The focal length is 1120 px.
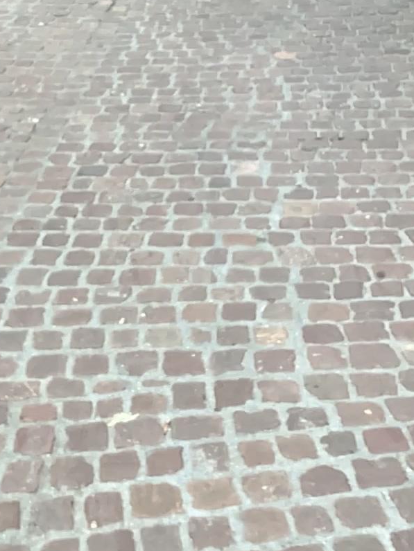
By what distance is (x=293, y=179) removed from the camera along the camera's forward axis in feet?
12.2

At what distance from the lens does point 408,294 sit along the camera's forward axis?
3028 mm

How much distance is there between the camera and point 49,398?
2683 millimetres

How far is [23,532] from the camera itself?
2.28 meters

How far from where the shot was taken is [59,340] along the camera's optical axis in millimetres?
2898

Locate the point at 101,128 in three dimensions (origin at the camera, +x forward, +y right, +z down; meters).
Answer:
(4.24, -0.40, -0.57)

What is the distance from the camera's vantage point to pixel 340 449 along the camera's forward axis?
8.08 ft

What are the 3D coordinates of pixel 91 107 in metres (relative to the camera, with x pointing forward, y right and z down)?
(4.44, -0.47, -0.68)

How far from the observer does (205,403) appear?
2635 millimetres

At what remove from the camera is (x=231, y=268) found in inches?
126

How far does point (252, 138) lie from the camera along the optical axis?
4079 mm
